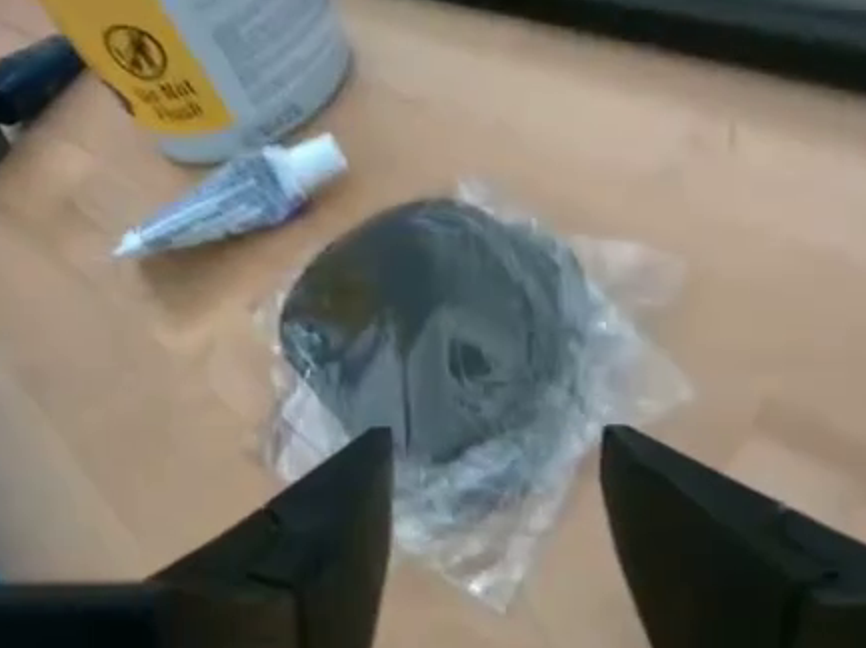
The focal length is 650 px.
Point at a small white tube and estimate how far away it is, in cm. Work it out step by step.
Location: (223, 205)
Edges: (120, 241), (344, 159)
Span in pixels = sqrt((344 - 120)^2 + (241 - 159)^2) = 239 px
Actual span ≈ 9.1 cm
Depth = focal length * actual span / span in pixels = 650 * 9.1 / 239 = 24.7 cm
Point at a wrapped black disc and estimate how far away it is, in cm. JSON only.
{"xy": [441, 369], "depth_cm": 18.6}
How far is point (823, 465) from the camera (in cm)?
15.7
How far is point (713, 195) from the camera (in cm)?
21.2
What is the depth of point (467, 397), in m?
0.183
